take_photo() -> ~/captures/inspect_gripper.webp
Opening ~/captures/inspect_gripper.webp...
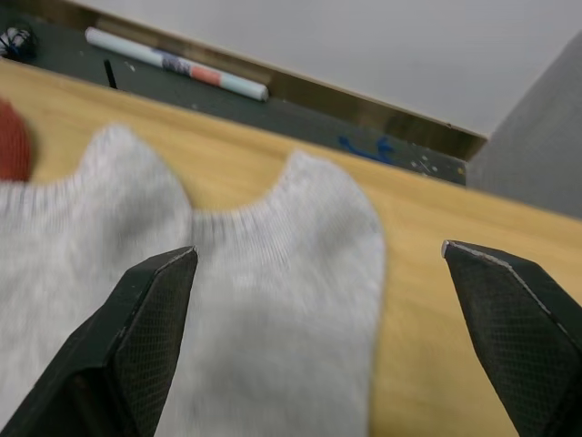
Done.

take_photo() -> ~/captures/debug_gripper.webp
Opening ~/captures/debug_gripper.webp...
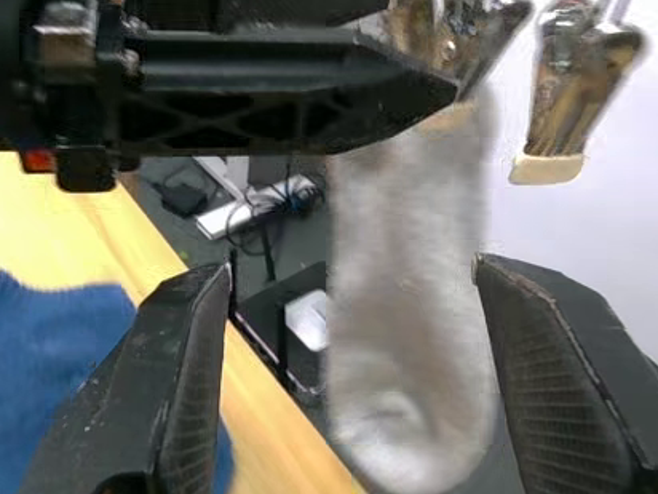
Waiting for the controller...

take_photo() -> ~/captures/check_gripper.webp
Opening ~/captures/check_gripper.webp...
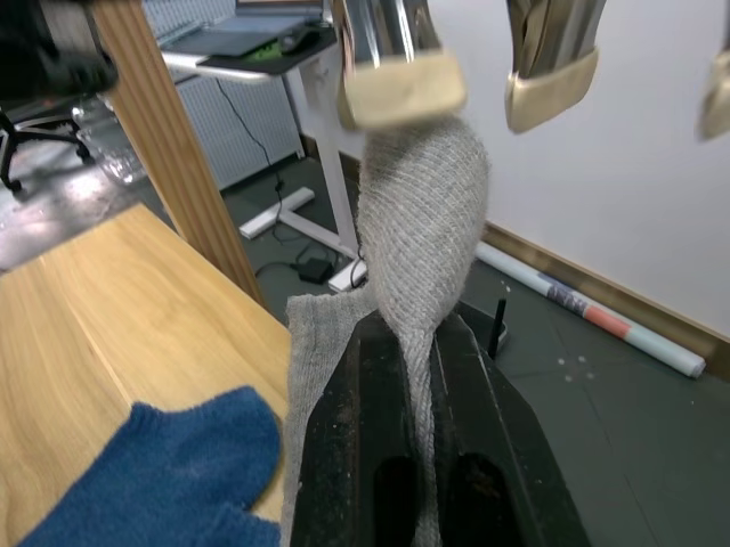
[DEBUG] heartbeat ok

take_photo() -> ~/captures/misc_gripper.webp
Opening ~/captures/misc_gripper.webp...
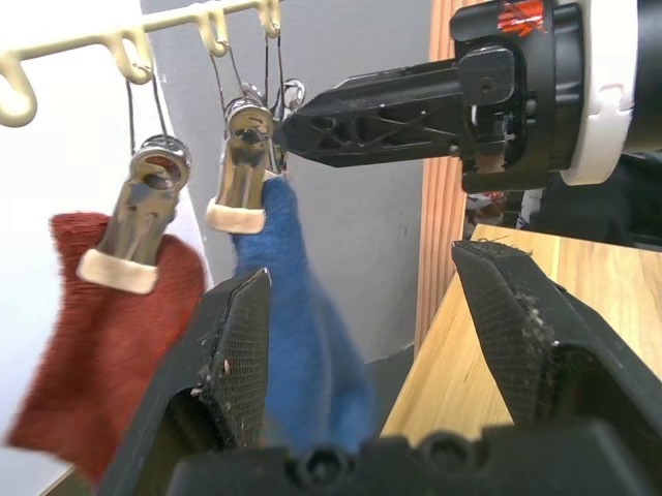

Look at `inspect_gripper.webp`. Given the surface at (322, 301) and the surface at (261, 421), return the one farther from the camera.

It would be the surface at (322, 301).

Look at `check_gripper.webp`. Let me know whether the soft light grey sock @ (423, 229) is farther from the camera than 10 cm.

No

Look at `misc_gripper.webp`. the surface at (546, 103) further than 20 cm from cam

No

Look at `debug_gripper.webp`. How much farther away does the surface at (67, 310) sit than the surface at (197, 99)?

I'd say 22 cm.

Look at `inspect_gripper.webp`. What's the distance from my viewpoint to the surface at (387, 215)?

Estimated at 16 cm.

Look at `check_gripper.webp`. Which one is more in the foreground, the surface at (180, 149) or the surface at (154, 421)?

Pretty sure it's the surface at (154, 421).

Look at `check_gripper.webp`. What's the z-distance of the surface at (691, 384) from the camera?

About 87 cm.

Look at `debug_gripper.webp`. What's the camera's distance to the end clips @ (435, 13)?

It's about 18 cm away.

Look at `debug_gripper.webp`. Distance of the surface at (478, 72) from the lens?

Its depth is about 17 cm.

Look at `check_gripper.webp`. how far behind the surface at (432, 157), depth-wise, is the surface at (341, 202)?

Just about 116 cm.

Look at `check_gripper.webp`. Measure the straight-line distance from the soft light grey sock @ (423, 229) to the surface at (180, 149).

It's about 37 cm.

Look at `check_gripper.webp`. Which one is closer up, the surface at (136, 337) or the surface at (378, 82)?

The closer one is the surface at (378, 82).

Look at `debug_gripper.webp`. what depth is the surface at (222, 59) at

The camera is 12 cm from the surface at (222, 59).

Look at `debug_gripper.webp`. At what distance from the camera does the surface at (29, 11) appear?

The depth is 11 cm.

